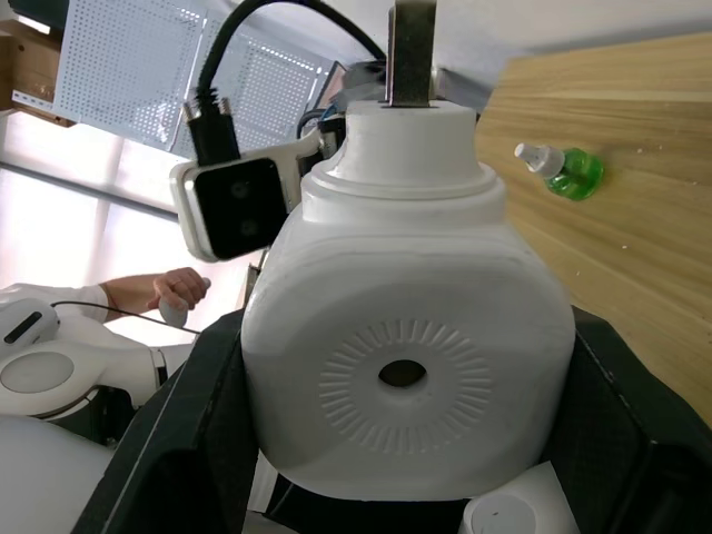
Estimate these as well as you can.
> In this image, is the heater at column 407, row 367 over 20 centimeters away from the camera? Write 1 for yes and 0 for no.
0
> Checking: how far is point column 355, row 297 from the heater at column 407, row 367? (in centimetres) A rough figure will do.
2 centimeters
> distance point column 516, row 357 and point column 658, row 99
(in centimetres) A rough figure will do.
42 centimeters
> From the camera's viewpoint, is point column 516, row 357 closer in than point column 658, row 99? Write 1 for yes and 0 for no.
1
